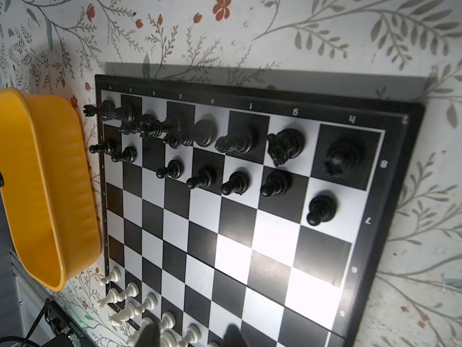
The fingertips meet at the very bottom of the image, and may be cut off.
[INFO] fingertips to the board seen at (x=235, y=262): 5.6 inches
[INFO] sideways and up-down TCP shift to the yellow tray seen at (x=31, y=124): Left: 6.7 inches, then up: 0.0 inches
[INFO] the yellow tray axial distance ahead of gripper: 9.4 inches
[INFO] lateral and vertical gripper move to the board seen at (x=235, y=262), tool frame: Right: 1.5 inches, then down: 2.9 inches
